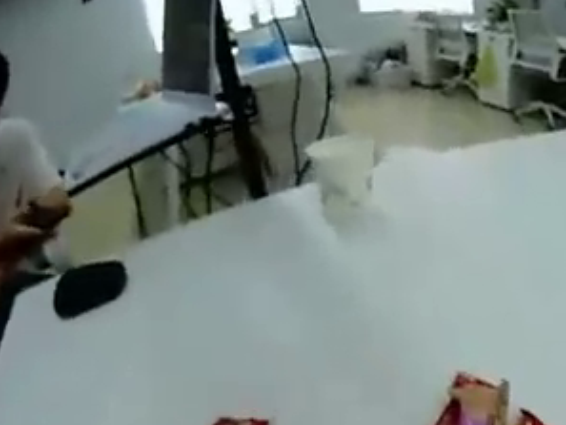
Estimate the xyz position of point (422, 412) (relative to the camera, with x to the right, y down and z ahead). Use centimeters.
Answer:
(8.9, 12.7, 22.6)

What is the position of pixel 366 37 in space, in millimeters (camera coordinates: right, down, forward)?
(900, -2118, 4407)

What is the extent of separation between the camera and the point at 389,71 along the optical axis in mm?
4236

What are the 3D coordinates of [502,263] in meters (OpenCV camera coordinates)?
(0.205, 0.041, 0.338)

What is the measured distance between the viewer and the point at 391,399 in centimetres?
24.1

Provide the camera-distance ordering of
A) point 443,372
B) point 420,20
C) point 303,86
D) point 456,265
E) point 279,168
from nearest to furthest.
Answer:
point 443,372, point 456,265, point 303,86, point 279,168, point 420,20

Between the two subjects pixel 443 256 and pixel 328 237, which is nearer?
pixel 443 256

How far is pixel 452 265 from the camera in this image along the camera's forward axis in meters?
0.351

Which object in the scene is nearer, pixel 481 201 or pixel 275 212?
pixel 481 201

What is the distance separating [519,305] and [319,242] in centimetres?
21.2

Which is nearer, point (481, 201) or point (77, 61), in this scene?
point (481, 201)

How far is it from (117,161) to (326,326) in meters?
0.393

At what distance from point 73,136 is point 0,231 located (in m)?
3.411

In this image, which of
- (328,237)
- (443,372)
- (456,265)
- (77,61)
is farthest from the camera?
(77,61)

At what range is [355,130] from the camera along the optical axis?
319.2 centimetres

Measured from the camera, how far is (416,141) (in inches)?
109.00

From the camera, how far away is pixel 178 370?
305mm

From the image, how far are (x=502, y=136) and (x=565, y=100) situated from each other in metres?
1.150

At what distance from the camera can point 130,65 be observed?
3560 mm

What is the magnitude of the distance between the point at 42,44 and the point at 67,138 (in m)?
1.047

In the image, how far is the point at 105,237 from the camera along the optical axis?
7.234 feet

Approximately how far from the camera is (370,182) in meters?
0.436

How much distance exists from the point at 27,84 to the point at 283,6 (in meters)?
2.764
